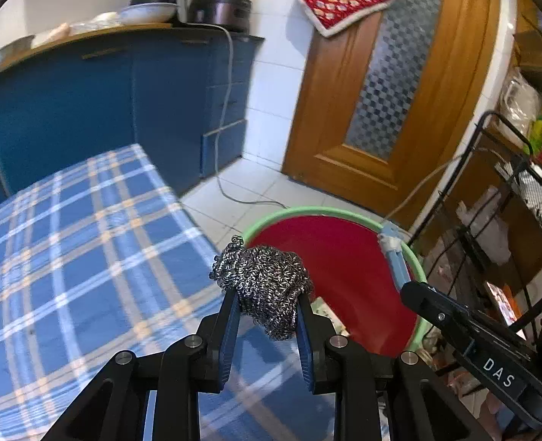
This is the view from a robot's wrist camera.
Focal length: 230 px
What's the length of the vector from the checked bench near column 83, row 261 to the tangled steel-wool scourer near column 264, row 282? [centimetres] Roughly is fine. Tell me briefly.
Straight line: 19cm.
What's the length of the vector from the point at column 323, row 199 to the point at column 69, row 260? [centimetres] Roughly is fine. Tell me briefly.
Straight line: 124cm.
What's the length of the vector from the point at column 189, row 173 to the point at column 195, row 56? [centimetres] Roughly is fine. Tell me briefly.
Straight line: 55cm.
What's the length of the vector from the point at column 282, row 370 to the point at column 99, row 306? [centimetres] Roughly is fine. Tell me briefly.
Straight line: 16cm.
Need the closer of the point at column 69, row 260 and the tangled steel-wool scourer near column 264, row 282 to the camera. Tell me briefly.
The tangled steel-wool scourer near column 264, row 282, I think.
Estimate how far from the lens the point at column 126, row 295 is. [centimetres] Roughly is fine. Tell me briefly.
Approximately 16cm.
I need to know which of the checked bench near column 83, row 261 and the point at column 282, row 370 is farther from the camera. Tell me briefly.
The checked bench near column 83, row 261 is the more distant one.
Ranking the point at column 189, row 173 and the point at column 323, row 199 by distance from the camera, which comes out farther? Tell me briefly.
The point at column 323, row 199, it's more distant.
